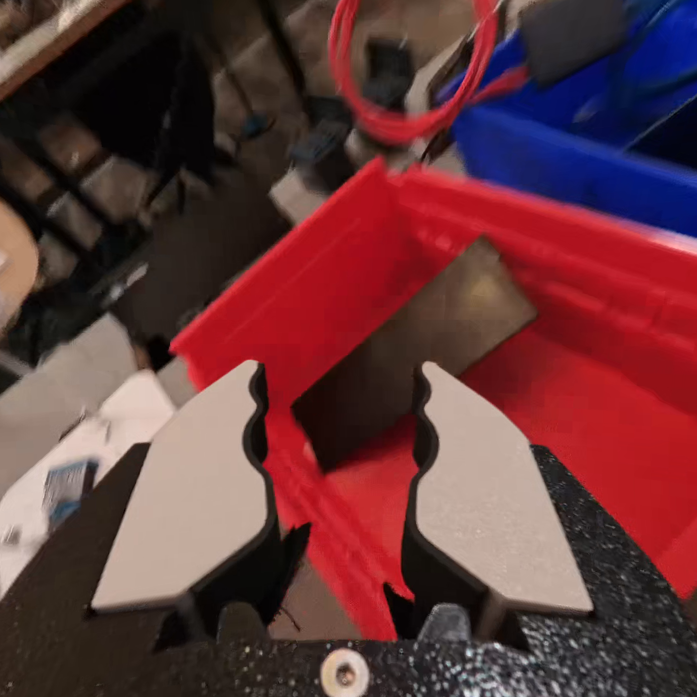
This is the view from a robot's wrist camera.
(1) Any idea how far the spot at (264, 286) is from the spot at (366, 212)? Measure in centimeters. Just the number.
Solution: 10.0
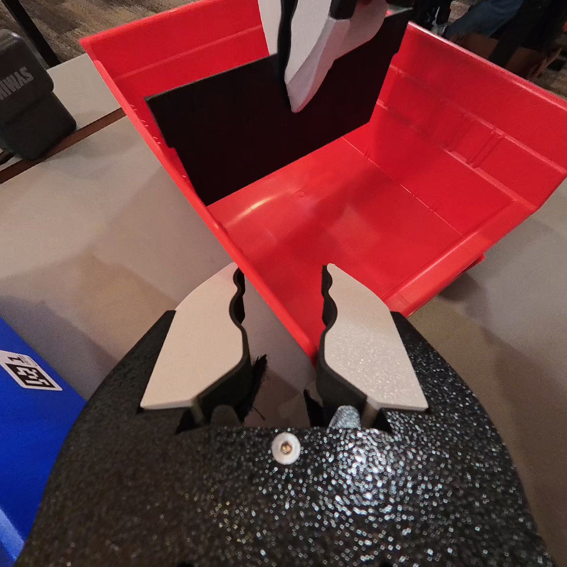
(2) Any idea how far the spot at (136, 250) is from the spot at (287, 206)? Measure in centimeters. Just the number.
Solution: 15.1
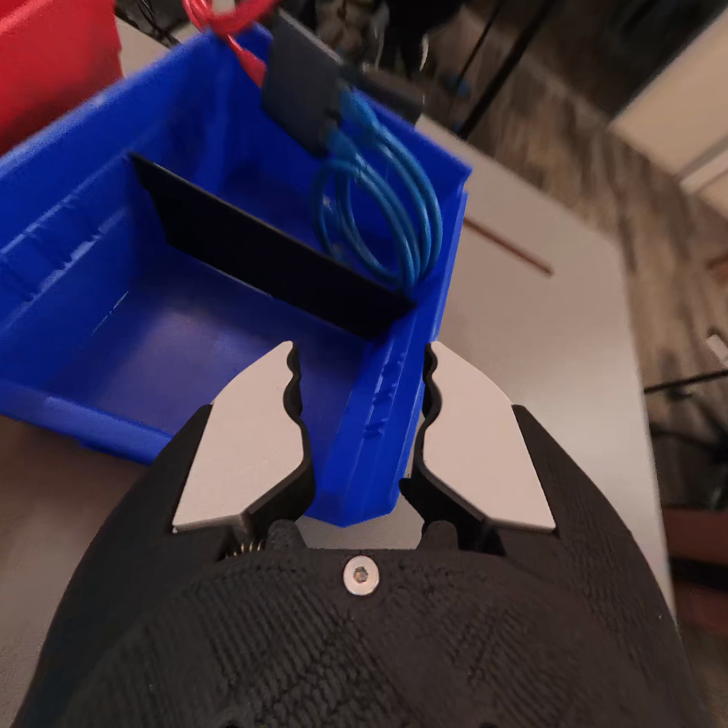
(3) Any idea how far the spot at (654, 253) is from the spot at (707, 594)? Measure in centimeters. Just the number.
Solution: 221.8
